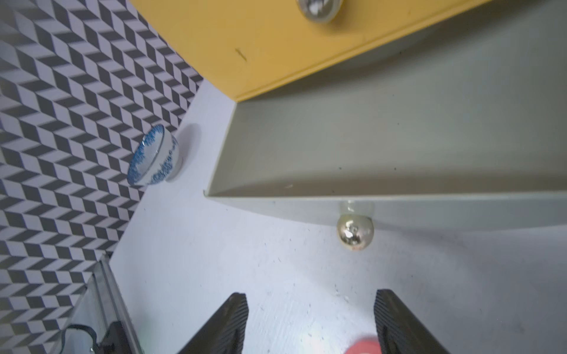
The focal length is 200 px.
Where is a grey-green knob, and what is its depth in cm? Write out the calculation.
Location: (355, 226)
Endpoints: (337, 232), (373, 232)
Apparent size = 373 - 337 = 36 px
Real size ≈ 1.9 cm
Distance = focal length × real size / apparent size = 200 × 1.9 / 36 = 10.6 cm
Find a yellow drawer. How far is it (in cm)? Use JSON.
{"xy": [251, 43], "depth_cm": 11.8}
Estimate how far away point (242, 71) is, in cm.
13.7
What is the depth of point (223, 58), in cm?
13.0
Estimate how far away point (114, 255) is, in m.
0.422
